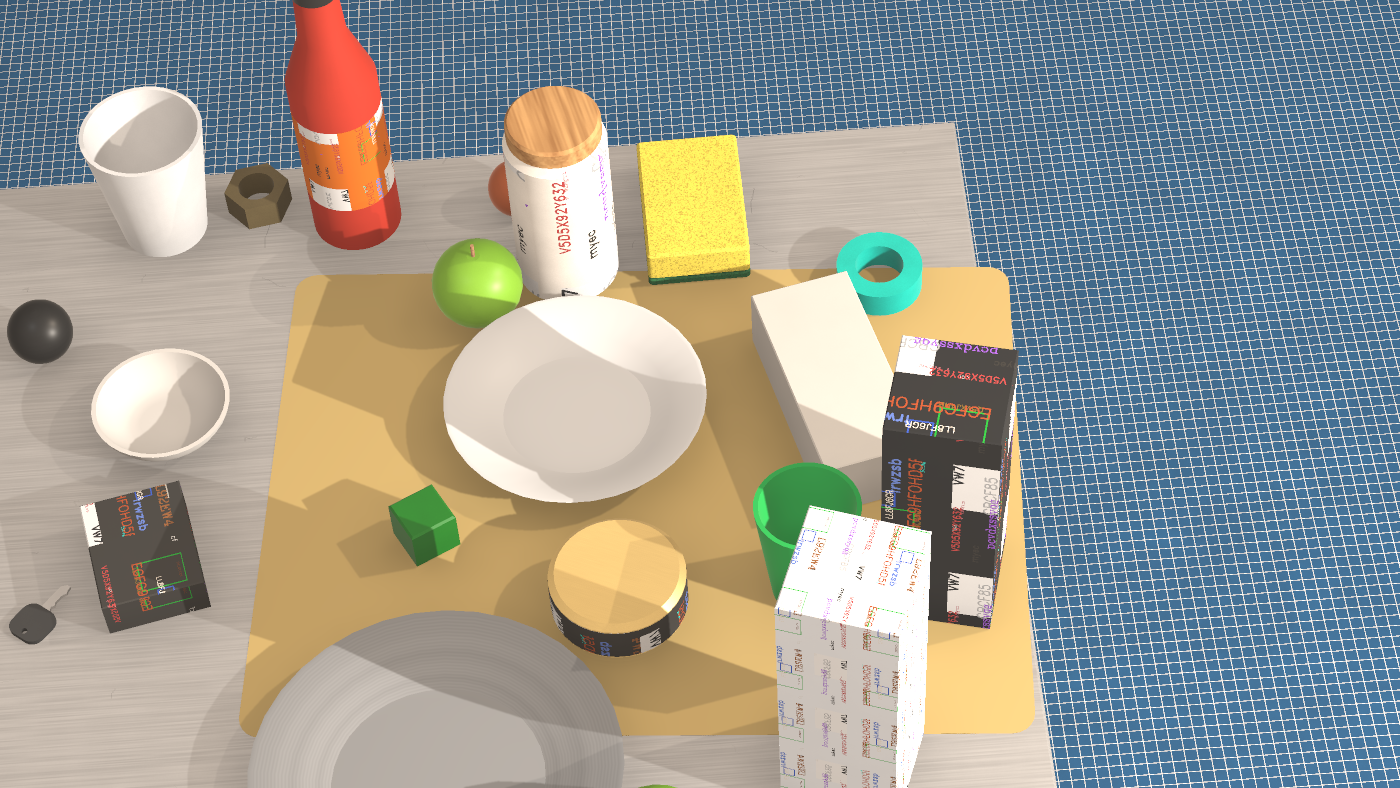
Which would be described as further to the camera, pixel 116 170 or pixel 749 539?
pixel 116 170

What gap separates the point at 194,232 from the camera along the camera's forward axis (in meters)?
2.039

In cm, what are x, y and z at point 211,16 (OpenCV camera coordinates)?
(-55.5, -42.9, 340.8)

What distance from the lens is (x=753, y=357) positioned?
196.9cm

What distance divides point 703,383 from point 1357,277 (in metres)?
1.361

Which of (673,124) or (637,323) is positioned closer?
(637,323)

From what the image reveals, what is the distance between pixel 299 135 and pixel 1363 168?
1566 mm

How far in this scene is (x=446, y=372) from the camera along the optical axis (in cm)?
197.1

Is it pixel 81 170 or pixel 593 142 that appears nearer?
pixel 593 142

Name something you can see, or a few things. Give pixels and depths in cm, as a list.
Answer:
- can [618,587]: 181.7 cm
- nut [253,185]: 207.0 cm

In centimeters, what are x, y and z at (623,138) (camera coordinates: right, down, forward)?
(-8.3, -27.8, 326.5)

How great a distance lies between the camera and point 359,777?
1.778m

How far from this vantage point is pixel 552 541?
188.3cm

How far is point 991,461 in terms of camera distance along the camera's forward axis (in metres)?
1.697

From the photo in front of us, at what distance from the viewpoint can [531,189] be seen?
6.275 ft

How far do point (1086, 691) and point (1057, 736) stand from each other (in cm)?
5.7

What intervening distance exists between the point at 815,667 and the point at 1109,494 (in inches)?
53.39

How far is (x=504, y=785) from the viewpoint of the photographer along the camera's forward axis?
1770 millimetres
